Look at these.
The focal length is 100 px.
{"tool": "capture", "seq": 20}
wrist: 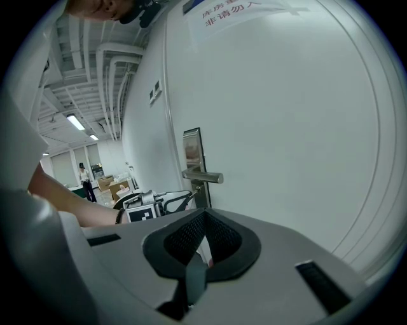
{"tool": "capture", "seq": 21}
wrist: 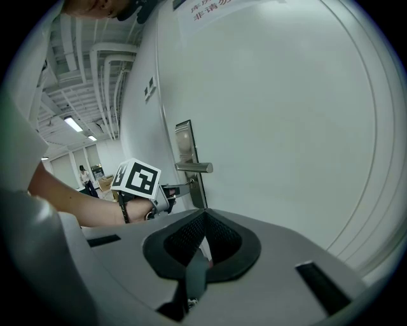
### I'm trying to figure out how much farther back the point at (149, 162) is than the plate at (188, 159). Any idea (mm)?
604

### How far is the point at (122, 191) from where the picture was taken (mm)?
136

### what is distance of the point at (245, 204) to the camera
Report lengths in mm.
234

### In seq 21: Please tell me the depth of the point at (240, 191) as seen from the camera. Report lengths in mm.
231

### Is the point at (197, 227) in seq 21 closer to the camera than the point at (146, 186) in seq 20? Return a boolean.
true

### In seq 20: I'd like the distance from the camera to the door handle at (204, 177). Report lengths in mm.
219

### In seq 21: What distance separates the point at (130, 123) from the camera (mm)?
1159

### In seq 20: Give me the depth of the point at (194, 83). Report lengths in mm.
234

